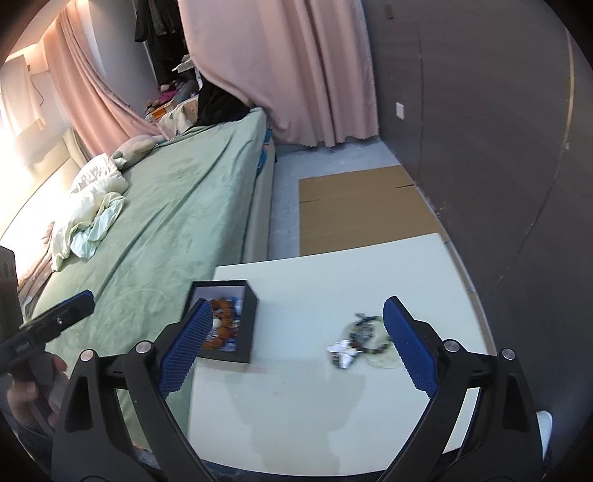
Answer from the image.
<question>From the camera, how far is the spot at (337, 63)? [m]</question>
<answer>1.15</answer>
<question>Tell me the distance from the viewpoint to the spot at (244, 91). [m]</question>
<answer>1.23</answer>
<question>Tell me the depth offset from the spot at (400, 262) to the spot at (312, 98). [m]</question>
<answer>0.99</answer>
